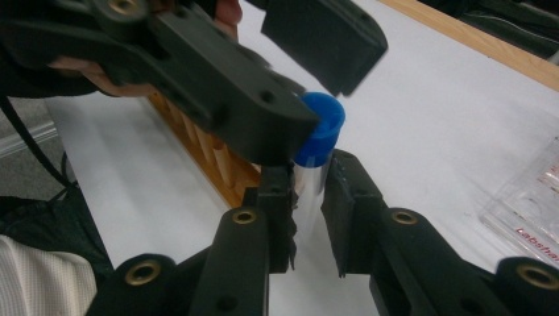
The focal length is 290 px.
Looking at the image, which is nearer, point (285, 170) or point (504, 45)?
point (285, 170)

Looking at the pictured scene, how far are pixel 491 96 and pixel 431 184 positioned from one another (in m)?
0.17

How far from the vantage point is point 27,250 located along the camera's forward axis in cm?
26.1

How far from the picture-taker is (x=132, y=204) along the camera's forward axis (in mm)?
254

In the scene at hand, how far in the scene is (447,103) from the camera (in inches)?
13.25

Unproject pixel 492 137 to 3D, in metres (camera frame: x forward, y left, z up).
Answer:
(0.306, -0.229, 0.022)

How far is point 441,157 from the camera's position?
0.29m

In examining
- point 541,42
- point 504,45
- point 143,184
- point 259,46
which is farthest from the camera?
point 541,42

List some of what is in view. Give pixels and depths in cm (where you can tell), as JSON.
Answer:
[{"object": "wooden rack", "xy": [218, 158], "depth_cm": 21.6}, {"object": "cap", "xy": [319, 128]}]

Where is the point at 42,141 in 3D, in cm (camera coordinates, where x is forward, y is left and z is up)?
(110.9, 92.2, 6.3)

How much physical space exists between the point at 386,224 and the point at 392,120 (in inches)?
10.93

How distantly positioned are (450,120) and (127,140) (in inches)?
13.85

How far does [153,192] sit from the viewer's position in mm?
261

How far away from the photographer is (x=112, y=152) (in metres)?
0.29

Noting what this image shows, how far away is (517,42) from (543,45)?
0.12 m

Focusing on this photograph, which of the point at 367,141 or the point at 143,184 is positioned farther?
the point at 367,141

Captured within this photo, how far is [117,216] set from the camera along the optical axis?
247 mm

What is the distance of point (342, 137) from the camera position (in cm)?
30.4
